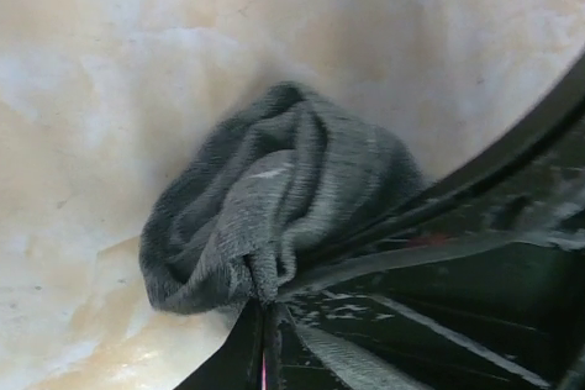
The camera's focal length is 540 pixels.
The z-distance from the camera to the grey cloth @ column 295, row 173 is 13.7 cm.
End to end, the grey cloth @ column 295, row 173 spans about 7.6 cm.
